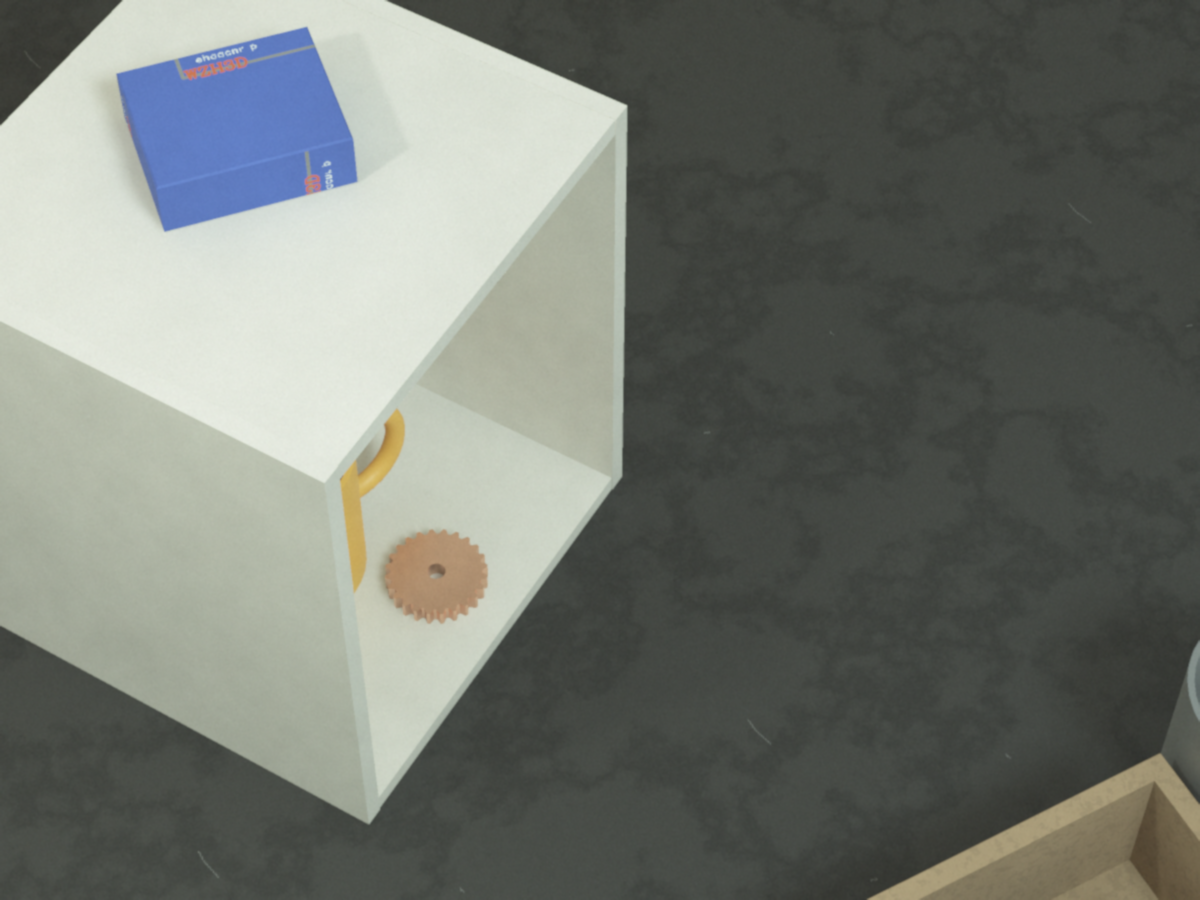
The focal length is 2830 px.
**I wonder if the gear at column 443, row 590 is further away from the camera than the box at column 237, row 128.**
yes

**Is pixel column 193, row 643 nearer than 10 feet to the camera or not?**
yes

**Between pixel column 159, row 665 and the box at column 237, row 128, how far is it, in feet? Digits only.**
0.9

**If you measured straight from the gear at column 443, row 590 to pixel column 1069, row 767 with a ruler, what would you get, in feet? Digits only.**
1.0

**I want to know how far pixel column 159, row 665 is from the camera. Answer in feet. Digits only.**
4.3

**Give an estimate of the distance between pixel column 269, row 572 and pixel column 193, row 643. Answer in feet. Digits only.**
0.4

**In this picture, how far from the camera is pixel column 1069, row 767, in feet? Digits only.**
4.3

